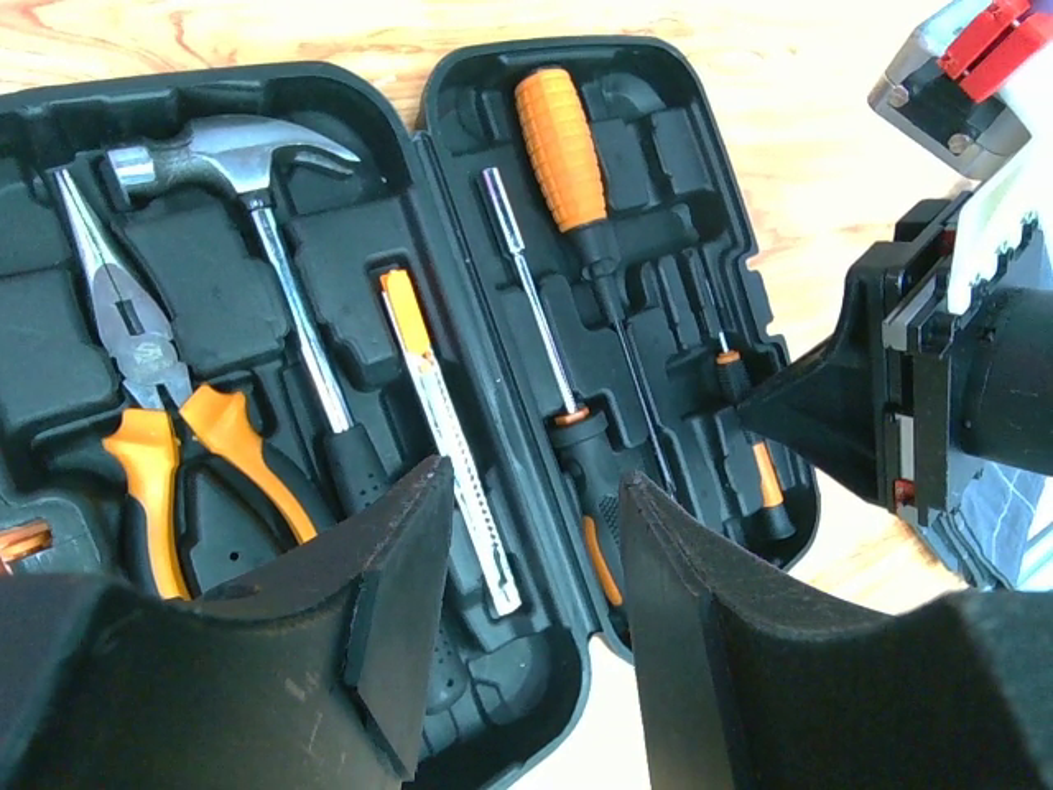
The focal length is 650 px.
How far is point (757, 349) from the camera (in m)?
0.304
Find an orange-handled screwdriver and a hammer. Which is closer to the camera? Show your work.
Orange-handled screwdriver: pixel (561, 130), depth ≈ 25.3 cm
Hammer: pixel (245, 167), depth ≈ 20.0 cm
Compare the depths: 20.0 < 25.3
Closer to the camera: hammer
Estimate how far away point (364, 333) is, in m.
0.214
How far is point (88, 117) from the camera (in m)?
0.177
